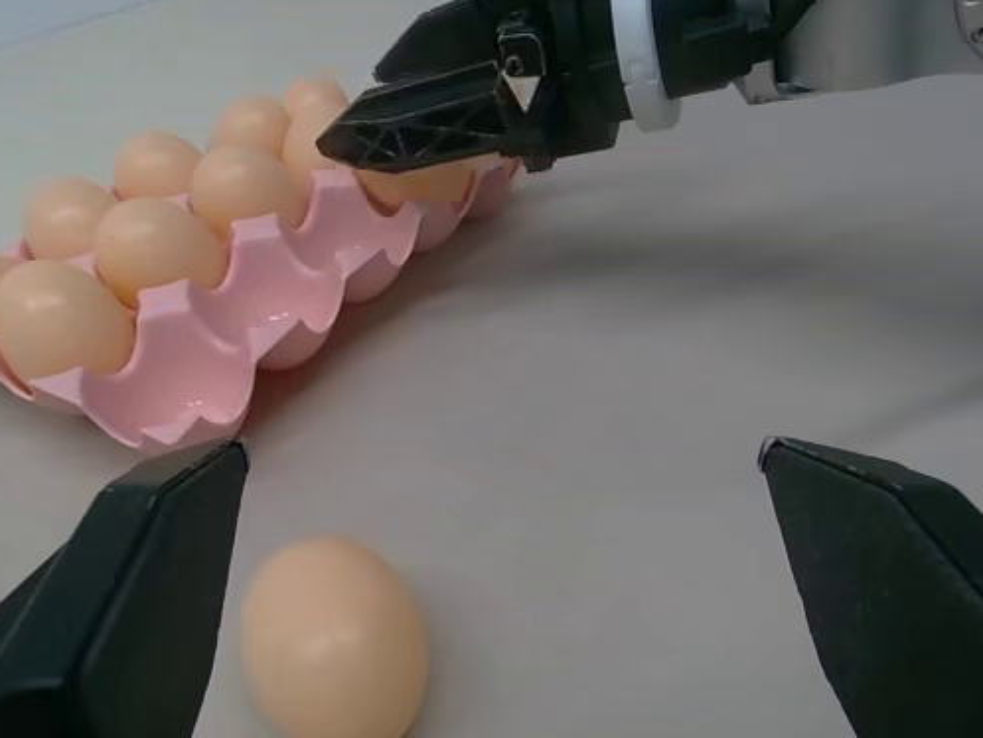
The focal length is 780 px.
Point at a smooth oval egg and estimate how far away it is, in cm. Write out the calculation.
Position in the image: (147, 245)
Edges: (96, 261), (211, 233)
Size in the image = √((211 − 96)² + (261 − 233)²) = 118 px
True size ≈ 3.8 cm
Depth = focal length × true size / size in the image = 780 × 3.8 / 118 = 25.1 cm
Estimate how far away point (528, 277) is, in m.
0.308
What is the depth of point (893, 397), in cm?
23.7
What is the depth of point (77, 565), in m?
0.068
